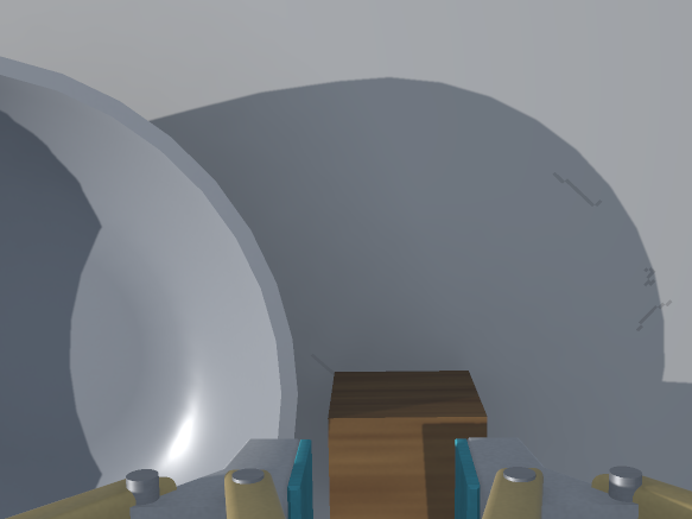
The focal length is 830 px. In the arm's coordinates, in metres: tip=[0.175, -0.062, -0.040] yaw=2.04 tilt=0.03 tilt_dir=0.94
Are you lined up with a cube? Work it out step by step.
Cube: pixel (397, 463)
Where the gripper would land: (382, 465)
Offset right in the image ≈ 0.002 m
Offset up in the image ≈ 0.000 m
Image right, in the arm's axes = (cos(yaw), sin(yaw)) = (cos(2.04), sin(2.04)) = (-0.452, 0.892)
Image up, in the arm's axes = (-sin(yaw), cos(yaw)) = (-0.892, -0.452)
Move = offset right · image right + offset up · image up = 0.002 · (-0.452, 0.892) + 0.000 · (-0.892, -0.452) = (-0.001, 0.002) m
Goal = tip + move = (0.175, -0.062) + (-0.001, 0.002) = (0.174, -0.060) m
Distance to move = √((-0.001)² + 0.002²) = 0.002 m
Lined up (within 0.02 m)? 0.002 < 0.02, so yes
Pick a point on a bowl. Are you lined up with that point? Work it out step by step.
Bowl: pixel (50, 303)
Where the gripper would land: (382, 465)
Offset right in the image ≈ -0.070 m
Offset up in the image ≈ 0.026 m
Image right, in the arm's axes = (cos(yaw), sin(yaw)) = (cos(2.04), sin(2.04)) = (-0.452, 0.892)
Image up, in the arm's axes = (-sin(yaw), cos(yaw)) = (-0.892, -0.452)
Move = offset right · image right + offset up · image up = -0.070 · (-0.452, 0.892) + 0.026 · (-0.892, -0.452) = (0.008, -0.074) m
Goal = tip + move = (0.175, -0.062) + (0.008, -0.074) = (0.183, -0.136) m
Distance to move = √(0.008² + (-0.074)²) = 0.074 m
Lined up (within 0.02 m)? 0.074 ≥ 0.02, so no
